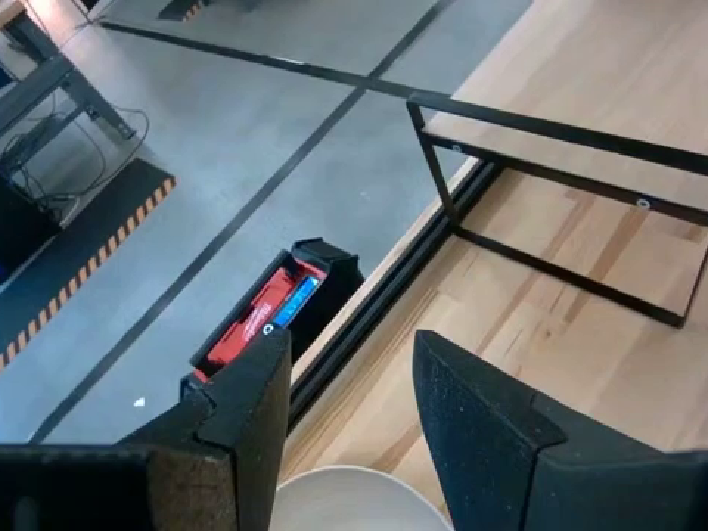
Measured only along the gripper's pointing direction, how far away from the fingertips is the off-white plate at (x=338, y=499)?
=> About 21 cm, forward only.
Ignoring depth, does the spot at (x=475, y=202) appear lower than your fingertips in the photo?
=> No.
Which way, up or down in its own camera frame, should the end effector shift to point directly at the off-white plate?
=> Down, toward the off-white plate.
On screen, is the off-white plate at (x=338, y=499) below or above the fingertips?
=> The off-white plate at (x=338, y=499) appears below the fingertips in the shot.
